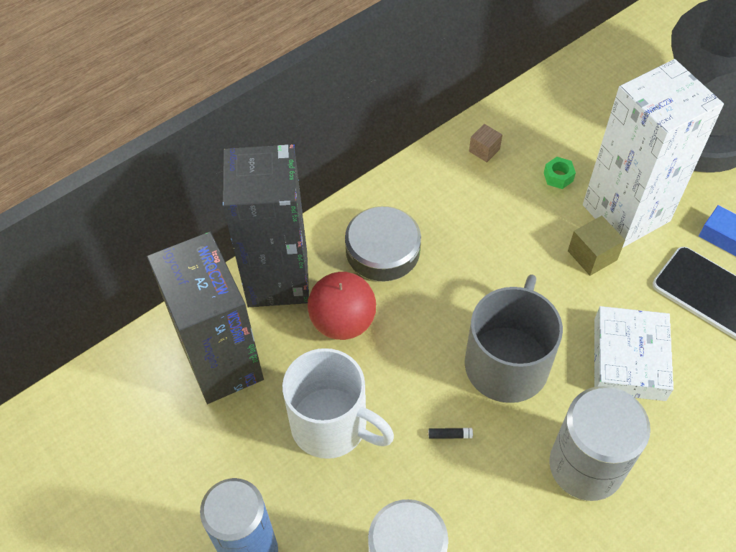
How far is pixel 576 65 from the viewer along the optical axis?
1.208 meters

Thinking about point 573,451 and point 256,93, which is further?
point 256,93

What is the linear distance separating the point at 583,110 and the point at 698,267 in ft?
0.856

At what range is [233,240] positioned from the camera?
90.6cm

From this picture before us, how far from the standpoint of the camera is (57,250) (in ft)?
3.249

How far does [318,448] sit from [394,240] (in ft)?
0.827

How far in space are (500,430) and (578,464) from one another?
0.116 m

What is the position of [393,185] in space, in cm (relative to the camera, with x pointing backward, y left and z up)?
(-110.6, -3.1, 10.8)

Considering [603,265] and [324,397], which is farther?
[603,265]

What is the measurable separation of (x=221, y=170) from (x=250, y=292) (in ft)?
0.570

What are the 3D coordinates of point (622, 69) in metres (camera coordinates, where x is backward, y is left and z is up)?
(-1.204, -0.332, 0.270)

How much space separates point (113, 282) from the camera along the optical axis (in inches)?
43.05

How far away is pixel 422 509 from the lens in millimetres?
769

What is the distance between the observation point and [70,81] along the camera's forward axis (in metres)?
2.045

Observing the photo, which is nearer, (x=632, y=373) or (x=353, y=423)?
(x=353, y=423)

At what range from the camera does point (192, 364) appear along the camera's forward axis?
87.8cm

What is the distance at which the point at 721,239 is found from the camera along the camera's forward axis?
1.040 m
